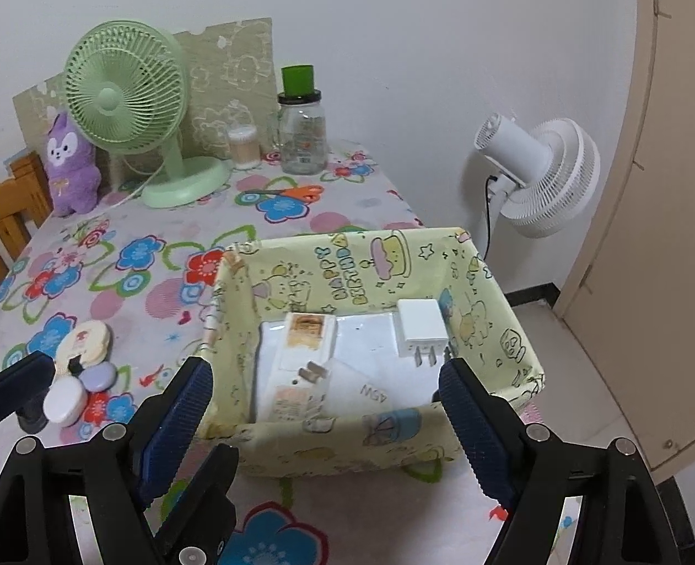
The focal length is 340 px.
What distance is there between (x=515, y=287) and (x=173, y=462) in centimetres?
131.4

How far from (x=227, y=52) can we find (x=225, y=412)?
24.03 inches

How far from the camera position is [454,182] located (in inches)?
31.68

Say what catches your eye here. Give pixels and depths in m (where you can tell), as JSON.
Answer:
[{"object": "purple plush toy", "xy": [71, 168], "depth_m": 0.453}, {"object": "table", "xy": [195, 457]}, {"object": "beige door", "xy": [686, 203]}, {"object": "white floor fan", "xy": [543, 176], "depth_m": 0.589}, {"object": "mint green desk fan", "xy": [129, 99], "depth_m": 0.332}, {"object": "green lid", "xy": [298, 81], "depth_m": 0.456}]

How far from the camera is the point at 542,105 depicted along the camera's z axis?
0.688 metres

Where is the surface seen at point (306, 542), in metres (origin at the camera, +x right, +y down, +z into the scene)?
(-0.024, 0.175, 0.179)

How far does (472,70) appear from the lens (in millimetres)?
611

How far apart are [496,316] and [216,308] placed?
0.183 metres

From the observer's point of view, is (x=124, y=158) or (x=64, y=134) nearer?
(x=64, y=134)

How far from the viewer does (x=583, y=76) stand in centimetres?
63.5

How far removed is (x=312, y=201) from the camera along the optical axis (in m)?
0.492

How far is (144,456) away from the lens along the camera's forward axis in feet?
0.203

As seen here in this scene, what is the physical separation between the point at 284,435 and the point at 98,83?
47.3 centimetres

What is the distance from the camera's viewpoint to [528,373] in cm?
17.4

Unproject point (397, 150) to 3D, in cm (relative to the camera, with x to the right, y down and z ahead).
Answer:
(11.5, -29.3, 71.7)

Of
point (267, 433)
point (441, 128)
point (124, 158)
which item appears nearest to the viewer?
point (267, 433)

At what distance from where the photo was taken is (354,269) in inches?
10.87

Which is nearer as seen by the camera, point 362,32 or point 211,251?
point 211,251
